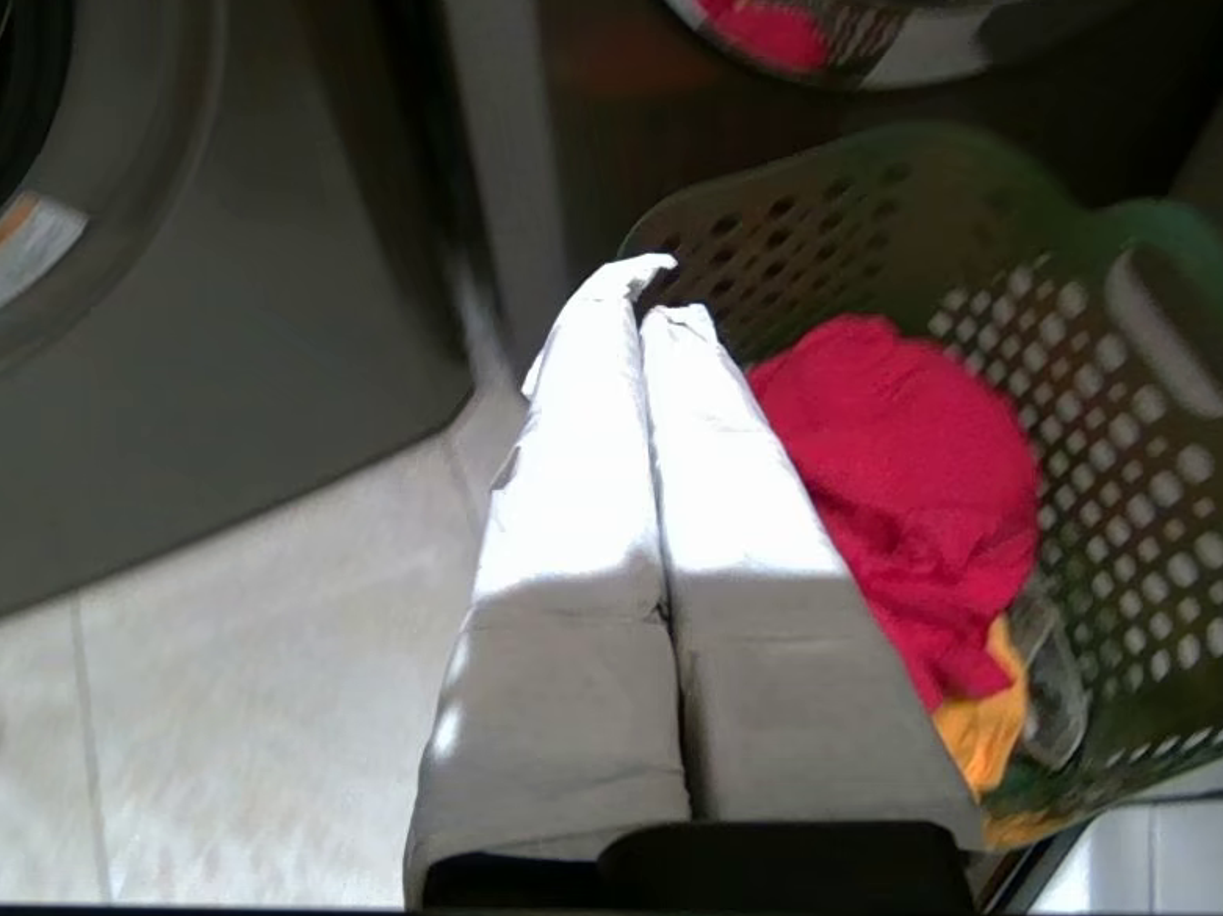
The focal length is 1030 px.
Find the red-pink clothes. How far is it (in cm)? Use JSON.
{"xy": [901, 464], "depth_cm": 65.9}
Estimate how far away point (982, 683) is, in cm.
61.6
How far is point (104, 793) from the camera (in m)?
0.754
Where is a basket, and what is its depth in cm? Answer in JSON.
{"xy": [1106, 434], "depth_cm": 59.8}
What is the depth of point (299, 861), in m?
0.718
